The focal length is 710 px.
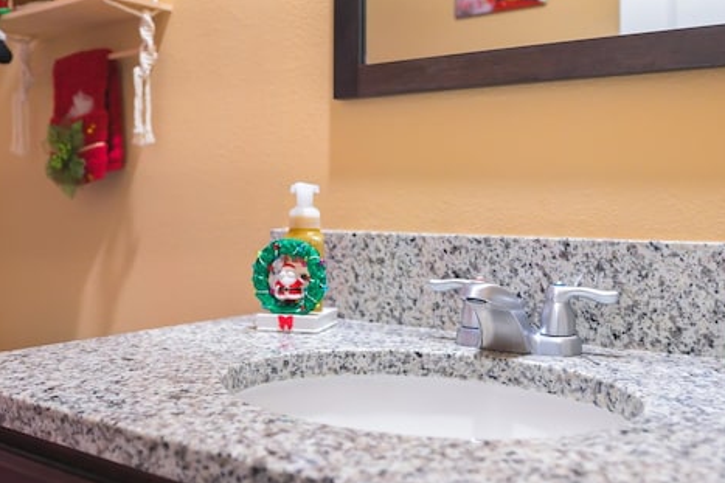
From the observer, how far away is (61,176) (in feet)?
4.53

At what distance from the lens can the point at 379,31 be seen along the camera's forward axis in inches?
40.5

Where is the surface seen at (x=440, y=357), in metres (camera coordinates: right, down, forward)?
(0.09, 0.13, 0.79)

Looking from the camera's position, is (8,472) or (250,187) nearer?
(8,472)

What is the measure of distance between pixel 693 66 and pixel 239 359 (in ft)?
1.92

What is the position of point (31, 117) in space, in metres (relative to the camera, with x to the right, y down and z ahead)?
(-0.73, -0.27, 1.61)

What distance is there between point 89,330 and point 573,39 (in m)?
1.11

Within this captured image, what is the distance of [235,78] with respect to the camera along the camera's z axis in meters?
1.20

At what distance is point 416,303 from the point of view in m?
0.94

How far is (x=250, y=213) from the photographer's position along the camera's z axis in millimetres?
1186

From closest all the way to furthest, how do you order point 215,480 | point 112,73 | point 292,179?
1. point 215,480
2. point 292,179
3. point 112,73

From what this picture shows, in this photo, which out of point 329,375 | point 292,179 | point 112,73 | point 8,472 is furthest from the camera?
point 112,73

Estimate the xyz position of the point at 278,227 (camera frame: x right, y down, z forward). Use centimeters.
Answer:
(-13, -2, 114)

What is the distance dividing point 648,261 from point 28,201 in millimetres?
1358

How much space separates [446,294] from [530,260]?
12cm

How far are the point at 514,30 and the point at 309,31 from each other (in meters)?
0.34

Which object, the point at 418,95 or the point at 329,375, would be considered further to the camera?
the point at 418,95

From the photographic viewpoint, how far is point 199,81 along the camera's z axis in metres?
1.25

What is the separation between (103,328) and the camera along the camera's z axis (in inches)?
56.8

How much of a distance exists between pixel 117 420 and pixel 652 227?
60 centimetres

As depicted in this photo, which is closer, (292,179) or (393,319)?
(393,319)

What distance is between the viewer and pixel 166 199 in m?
1.31

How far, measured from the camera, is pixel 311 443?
1.54 ft
